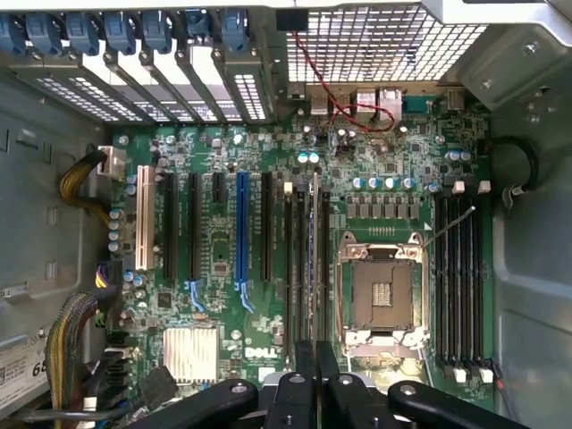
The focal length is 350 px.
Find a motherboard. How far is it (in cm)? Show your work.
Location: (261, 239)
Edge pixels: (111, 252), (491, 252)
Span in the image = 491 - 111 = 380 px
Actual span ~ 32.0 cm
Depth = focal length * actual span / span in the image = 350 * 32.0 / 380 = 29.5 cm
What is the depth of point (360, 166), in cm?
29.8
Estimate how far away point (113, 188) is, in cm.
30.4
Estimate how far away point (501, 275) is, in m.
0.280
